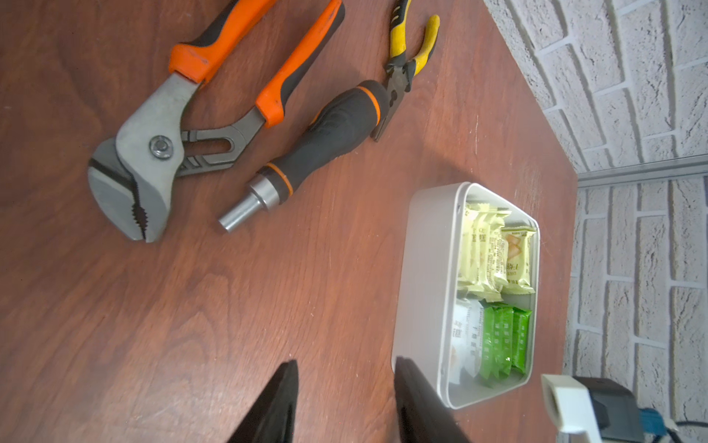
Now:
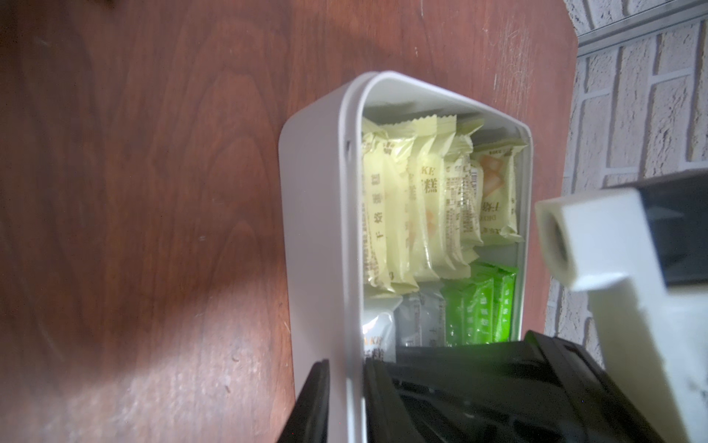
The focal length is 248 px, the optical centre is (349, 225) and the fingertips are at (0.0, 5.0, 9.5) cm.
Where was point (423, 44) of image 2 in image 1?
[475, 167]
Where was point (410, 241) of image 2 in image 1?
[471, 262]
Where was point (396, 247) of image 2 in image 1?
[465, 262]
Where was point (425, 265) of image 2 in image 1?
[477, 280]
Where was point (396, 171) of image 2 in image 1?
[468, 224]
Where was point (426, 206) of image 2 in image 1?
[480, 248]
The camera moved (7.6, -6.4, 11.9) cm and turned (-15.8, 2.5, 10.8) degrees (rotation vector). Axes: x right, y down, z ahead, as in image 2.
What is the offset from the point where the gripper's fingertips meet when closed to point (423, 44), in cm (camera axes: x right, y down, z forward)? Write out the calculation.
In image 1: (475, 167)
Lens distortion: small
Without the rotation = (475, 167) rotated by (15.8, -2.5, -10.8) degrees = (455, 65)
Shift in x = 455 − 423 = 32 px
Pixels from centre = 455 − 349 = 106 px
Depth = (focal length × move right − pixels from centre × move ahead) ÷ shift = (248 × 7.6 − 106 × 11.9) ÷ 32 = (1884.8 − 1261.4) ÷ 32 = 623.4 ÷ 32 = 19.5 cm
Right of the camera ≈ 5.8 cm
Down from the camera ≈ -13.4 cm
Offset = (right, down, depth) − fingertips = (5.8, -13.4, 19.5) − (0.0, 5.0, 9.5) = (5.8, -18.4, 10.0) cm
Between the fingers? no
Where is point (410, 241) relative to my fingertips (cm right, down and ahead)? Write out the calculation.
In image 1: (471, 262)
Lens distortion: small, but non-square pixels can throw off triangulation
Estimated depth ≈ 14.2 cm
Right of the camera = (x − centre x) × depth ÷ focal length = (410 − 349) × 14.2 ÷ 248 = 3.5 cm
Down from the camera = (y − centre y) × depth ÷ focal length = (241 − 225) × 14.2 ÷ 248 = 0.9 cm
Offset = (right, down, depth) − fingertips = (3.5, 0.9, 14.2) − (0.0, 5.0, 9.5) = (3.5, -4.1, 4.7) cm
Between the fingers? no
